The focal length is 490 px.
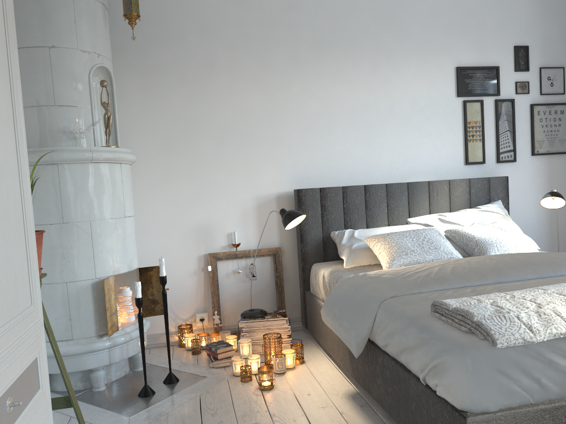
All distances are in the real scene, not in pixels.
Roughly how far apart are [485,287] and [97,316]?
200 centimetres

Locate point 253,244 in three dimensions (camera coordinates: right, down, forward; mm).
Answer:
(-212, 174, 3576)

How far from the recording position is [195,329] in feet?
11.6

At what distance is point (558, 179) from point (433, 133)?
118 centimetres

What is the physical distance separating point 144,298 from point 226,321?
29.3 inches

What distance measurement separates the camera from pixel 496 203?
3672 millimetres

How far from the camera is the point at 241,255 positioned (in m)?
3.52

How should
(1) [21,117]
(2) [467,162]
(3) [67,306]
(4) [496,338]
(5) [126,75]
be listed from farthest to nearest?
(2) [467,162], (5) [126,75], (3) [67,306], (4) [496,338], (1) [21,117]

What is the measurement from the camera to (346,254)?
3158 mm

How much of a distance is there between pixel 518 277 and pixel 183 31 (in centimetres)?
263

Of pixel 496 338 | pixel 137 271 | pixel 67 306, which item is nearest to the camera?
pixel 496 338

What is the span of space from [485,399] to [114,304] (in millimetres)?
1987

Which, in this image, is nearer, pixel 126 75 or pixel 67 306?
pixel 67 306

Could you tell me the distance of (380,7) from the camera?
3.67 metres

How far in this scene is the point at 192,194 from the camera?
3.47m

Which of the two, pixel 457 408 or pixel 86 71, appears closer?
pixel 457 408

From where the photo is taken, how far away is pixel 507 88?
154 inches

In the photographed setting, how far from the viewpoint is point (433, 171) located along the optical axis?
3.83 m

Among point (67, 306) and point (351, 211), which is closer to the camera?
point (67, 306)

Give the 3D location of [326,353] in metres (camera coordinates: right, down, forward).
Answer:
(0.28, 0.84, 3.10)

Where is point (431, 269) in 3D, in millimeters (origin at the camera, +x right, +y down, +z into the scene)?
(761, 249, 2502)

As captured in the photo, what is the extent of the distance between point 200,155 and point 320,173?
89 centimetres

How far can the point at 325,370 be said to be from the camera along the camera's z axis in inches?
111
